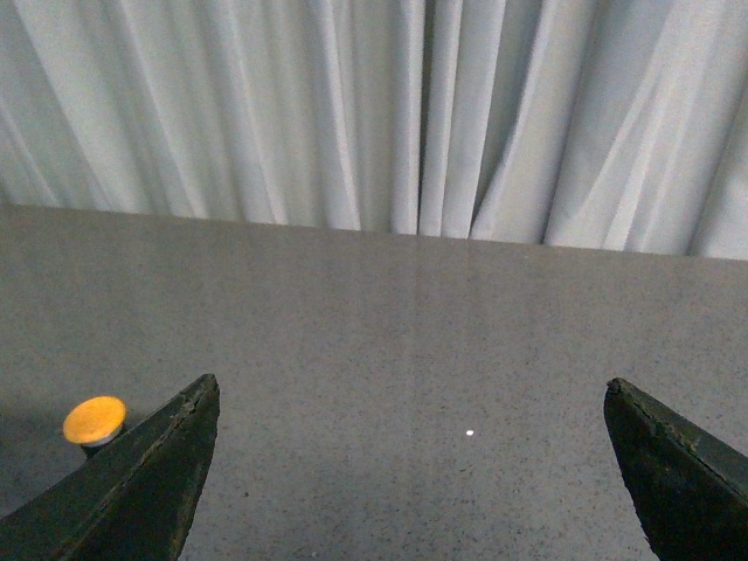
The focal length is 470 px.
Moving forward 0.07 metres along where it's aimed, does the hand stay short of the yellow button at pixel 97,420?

yes

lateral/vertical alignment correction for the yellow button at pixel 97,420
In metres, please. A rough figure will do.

left by 0.20 metres, down by 0.16 metres

